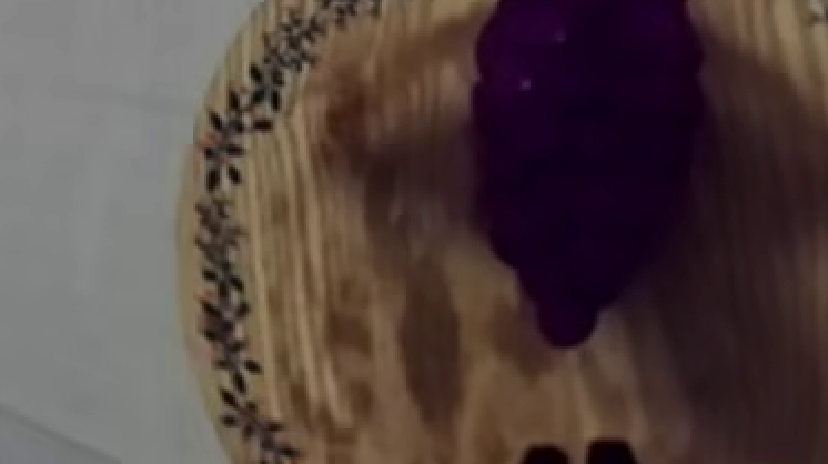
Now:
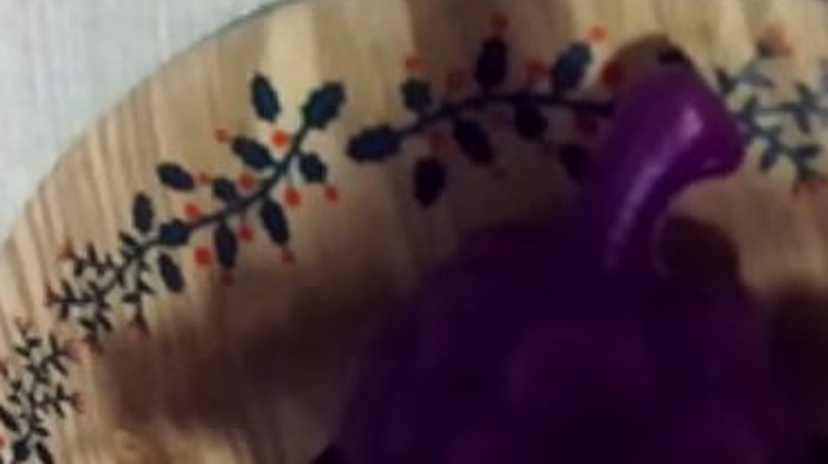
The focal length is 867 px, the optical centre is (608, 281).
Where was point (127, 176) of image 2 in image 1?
out of view
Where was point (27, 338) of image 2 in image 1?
[293, 19]
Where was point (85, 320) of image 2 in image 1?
[339, 9]
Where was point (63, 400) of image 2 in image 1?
[304, 60]
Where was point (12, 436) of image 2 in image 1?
[254, 86]
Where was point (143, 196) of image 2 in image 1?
out of view
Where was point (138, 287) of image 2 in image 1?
out of view
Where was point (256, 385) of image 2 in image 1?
[436, 51]
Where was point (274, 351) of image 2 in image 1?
[452, 31]
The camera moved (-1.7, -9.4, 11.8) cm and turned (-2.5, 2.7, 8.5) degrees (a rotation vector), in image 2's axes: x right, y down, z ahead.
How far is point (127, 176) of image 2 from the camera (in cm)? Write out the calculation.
Same point in image 1: out of view, so can't triangulate
Depth ≈ 13.0 cm
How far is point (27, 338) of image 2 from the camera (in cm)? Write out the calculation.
Same point in image 1: (293, 19)
Lens distortion: too large to triangulate
Depth ≈ 14.4 cm
